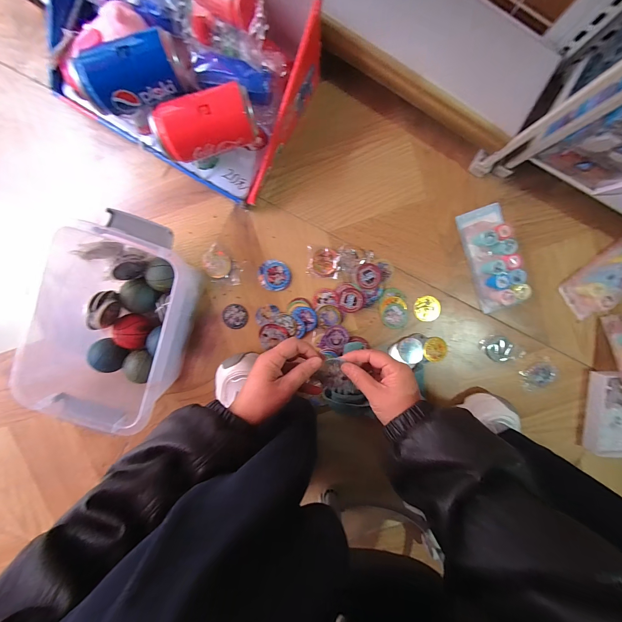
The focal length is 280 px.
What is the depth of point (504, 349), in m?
0.52
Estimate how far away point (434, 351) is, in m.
0.52
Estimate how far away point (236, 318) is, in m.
0.51
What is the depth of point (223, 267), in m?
0.49
